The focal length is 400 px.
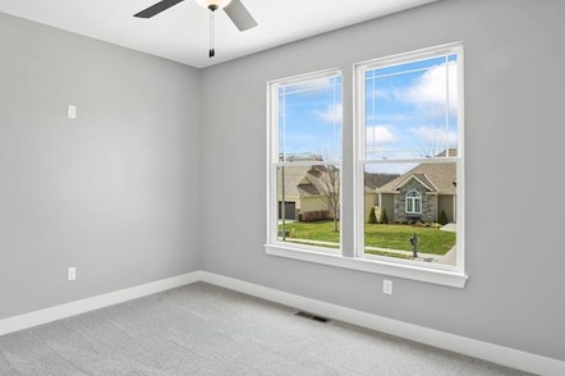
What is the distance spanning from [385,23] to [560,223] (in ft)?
6.45

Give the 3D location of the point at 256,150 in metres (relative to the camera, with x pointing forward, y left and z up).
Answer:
(4.38, 0.30, 0.42)

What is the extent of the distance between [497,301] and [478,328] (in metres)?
0.25

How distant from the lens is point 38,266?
11.0ft

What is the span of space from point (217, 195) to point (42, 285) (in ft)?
6.80

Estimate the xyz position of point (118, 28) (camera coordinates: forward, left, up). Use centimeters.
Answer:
(347, 150, 145)

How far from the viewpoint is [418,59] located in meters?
3.44

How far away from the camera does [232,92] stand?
457 cm

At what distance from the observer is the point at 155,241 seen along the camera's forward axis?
437 cm

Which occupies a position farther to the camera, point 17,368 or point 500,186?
point 500,186

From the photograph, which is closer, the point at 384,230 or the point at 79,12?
the point at 79,12

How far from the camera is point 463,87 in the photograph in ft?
10.4

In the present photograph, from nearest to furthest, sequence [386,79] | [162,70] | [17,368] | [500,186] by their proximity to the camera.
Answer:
1. [17,368]
2. [500,186]
3. [386,79]
4. [162,70]

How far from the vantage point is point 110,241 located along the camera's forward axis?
392cm

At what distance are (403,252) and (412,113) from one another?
3.86 ft

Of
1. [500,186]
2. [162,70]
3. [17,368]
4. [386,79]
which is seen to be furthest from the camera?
[162,70]

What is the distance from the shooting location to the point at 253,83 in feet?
14.4

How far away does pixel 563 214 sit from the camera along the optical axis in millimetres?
2818

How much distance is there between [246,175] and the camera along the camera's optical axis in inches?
176

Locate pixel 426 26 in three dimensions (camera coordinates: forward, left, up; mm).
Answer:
(3287, -1116, 1279)

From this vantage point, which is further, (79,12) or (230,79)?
(230,79)

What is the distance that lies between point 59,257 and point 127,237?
28.5 inches

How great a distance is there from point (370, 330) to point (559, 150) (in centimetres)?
193
